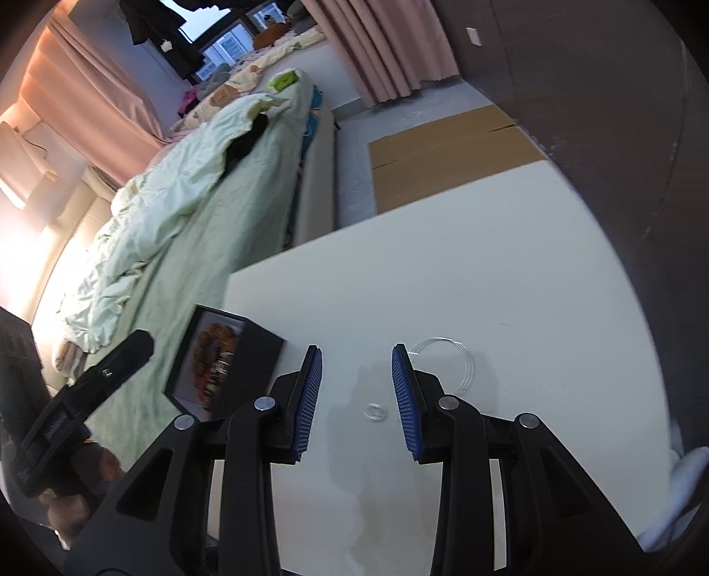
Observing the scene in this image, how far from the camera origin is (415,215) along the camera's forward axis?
27.5 centimetres

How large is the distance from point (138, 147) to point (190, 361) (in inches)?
83.72

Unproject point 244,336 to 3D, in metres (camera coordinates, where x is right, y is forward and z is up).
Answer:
(-0.098, 0.225, -0.046)

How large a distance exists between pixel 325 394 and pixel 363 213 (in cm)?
86.3

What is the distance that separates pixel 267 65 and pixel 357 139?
0.755 metres

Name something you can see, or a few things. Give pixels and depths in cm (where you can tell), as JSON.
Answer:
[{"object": "table", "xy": [510, 275], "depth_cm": 19.8}, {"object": "small ring", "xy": [375, 411]}]

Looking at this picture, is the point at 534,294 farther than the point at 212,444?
Yes

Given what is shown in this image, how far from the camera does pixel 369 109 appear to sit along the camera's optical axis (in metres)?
1.472

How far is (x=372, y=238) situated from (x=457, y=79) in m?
1.684

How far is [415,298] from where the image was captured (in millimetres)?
231

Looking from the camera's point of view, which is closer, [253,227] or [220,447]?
[220,447]

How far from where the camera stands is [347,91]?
1.370 meters

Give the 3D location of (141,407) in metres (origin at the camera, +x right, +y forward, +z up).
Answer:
(-0.386, 0.342, -0.223)

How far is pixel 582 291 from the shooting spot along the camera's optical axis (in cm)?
15.8

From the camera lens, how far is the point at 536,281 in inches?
7.24

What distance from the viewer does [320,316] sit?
0.882 ft

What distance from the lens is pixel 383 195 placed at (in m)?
1.003

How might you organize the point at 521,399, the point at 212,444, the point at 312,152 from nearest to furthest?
the point at 212,444 < the point at 521,399 < the point at 312,152
